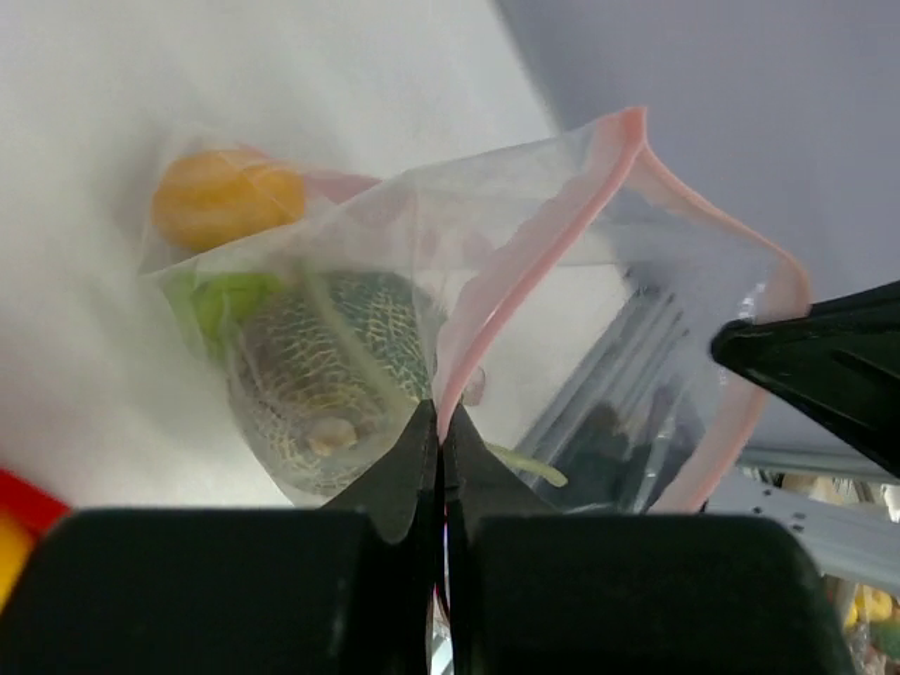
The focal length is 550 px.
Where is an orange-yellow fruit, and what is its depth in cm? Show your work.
Position in the image: (217, 197)
Edge pixels: (212, 151), (240, 237)
Size in the image = sqrt((240 - 212)^2 + (237 - 151)^2) = 90 px
True size ≈ 6.0 cm
Depth = focal length * true size / size in the image = 550 * 6.0 / 90 = 36.7 cm
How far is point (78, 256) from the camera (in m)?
0.310
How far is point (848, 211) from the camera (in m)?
0.546
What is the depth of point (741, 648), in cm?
2.9
